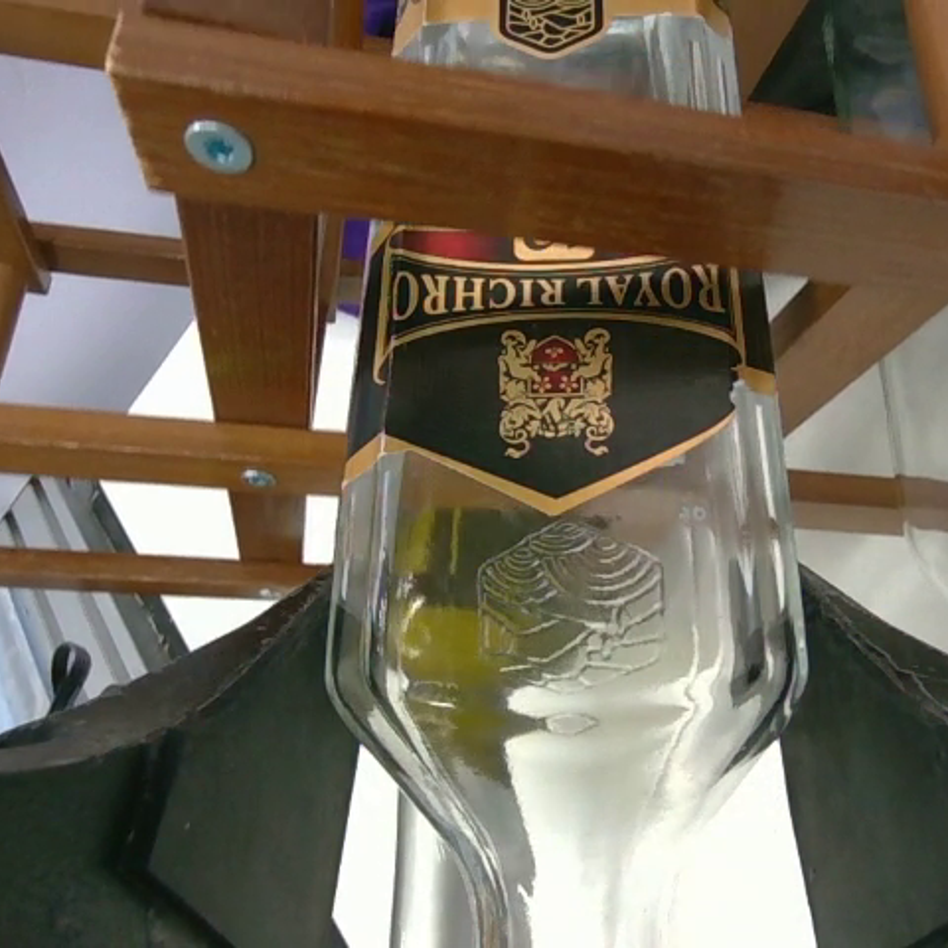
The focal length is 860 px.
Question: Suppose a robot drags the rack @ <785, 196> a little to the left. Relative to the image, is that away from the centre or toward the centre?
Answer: Toward the centre

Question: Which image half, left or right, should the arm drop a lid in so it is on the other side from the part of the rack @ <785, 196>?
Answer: Left

